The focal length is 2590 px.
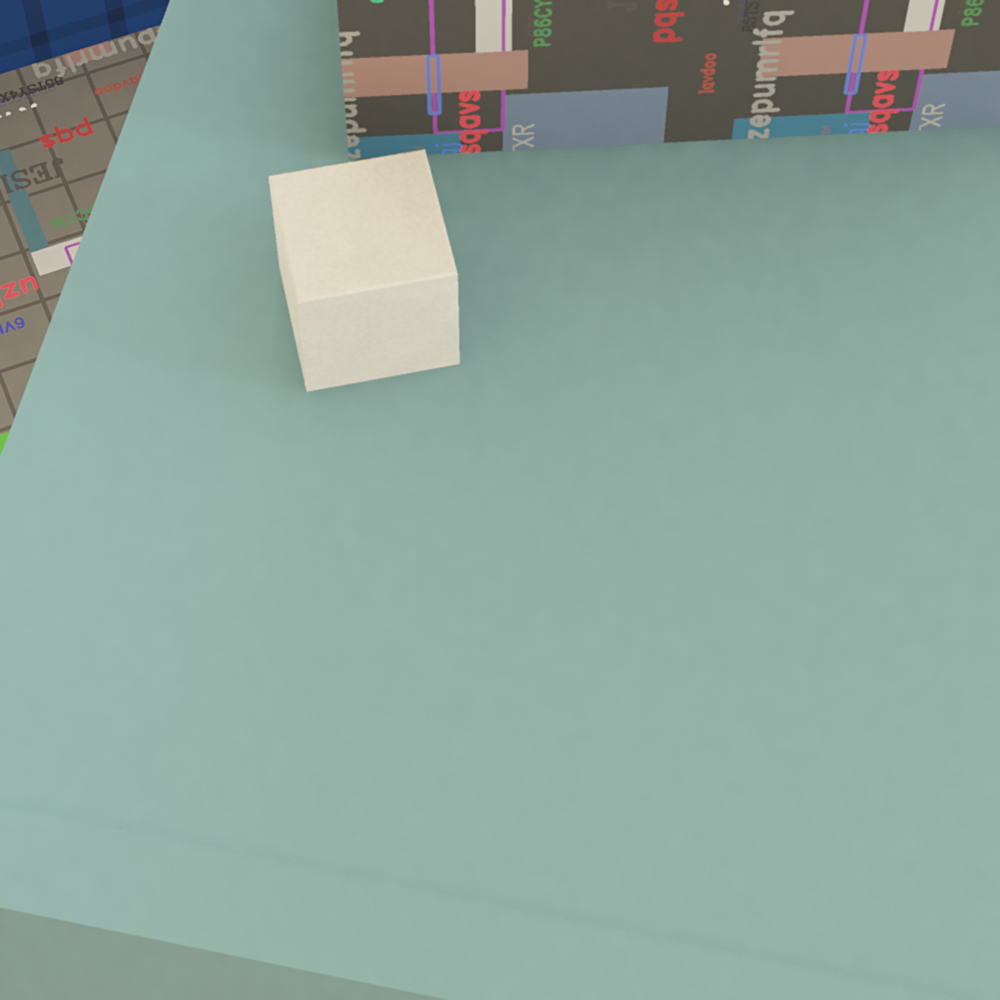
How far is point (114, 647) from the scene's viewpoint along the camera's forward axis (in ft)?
1.283

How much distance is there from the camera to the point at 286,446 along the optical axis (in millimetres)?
410

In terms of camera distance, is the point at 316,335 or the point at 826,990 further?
the point at 316,335

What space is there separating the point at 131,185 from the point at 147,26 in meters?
0.805

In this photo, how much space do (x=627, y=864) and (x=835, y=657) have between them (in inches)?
1.83

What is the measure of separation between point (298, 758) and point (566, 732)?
0.130 feet

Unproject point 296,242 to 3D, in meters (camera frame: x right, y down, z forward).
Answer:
(-0.031, -0.040, 0.399)

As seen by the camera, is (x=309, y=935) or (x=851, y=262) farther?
(x=851, y=262)

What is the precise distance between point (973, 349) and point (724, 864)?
100 millimetres

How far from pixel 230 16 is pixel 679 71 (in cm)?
8.4

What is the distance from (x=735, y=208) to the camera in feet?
1.425

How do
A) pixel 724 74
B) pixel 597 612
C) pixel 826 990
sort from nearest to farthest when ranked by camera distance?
1. pixel 826 990
2. pixel 597 612
3. pixel 724 74

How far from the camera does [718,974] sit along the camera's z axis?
36.4 cm

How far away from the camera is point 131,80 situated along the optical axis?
3.943ft

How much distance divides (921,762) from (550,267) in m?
0.105

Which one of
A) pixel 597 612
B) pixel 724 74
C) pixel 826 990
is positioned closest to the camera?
pixel 826 990

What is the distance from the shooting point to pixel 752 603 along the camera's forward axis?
395 millimetres

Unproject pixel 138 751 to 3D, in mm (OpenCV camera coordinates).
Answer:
(-53, 37, 382)

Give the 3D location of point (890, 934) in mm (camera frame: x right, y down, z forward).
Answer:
(55, 62, 367)

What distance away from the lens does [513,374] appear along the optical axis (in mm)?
417

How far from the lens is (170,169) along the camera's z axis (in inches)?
17.26

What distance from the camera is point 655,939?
14.43 inches

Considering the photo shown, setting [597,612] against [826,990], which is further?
[597,612]
